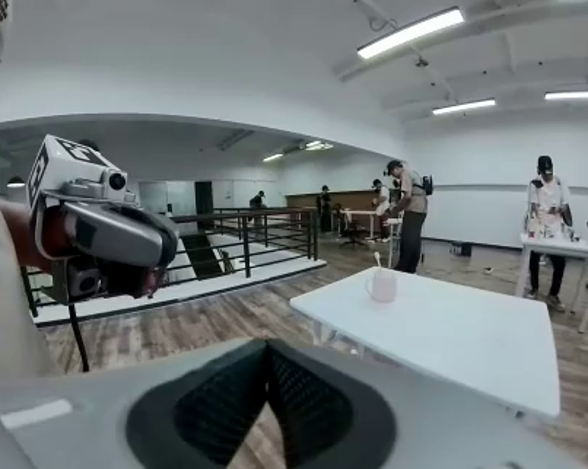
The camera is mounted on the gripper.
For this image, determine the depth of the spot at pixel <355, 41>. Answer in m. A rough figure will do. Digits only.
2.7
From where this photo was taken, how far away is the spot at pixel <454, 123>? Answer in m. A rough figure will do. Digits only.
4.6
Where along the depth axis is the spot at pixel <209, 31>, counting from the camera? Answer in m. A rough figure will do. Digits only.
2.1
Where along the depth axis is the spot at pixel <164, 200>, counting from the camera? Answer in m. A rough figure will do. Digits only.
5.0
